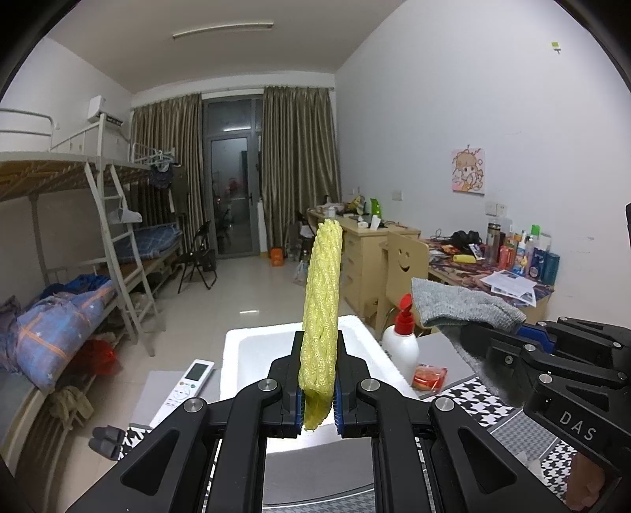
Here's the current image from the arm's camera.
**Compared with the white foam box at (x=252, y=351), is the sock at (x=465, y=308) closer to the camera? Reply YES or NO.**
YES

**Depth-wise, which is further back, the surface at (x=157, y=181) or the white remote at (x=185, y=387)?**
The surface at (x=157, y=181) is farther.

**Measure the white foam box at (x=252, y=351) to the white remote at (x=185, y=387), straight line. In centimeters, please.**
19.9 cm

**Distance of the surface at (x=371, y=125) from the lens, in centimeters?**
Close to 235.8 cm.

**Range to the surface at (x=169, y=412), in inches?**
Maybe 11.6 in.

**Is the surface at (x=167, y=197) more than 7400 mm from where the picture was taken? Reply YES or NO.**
NO

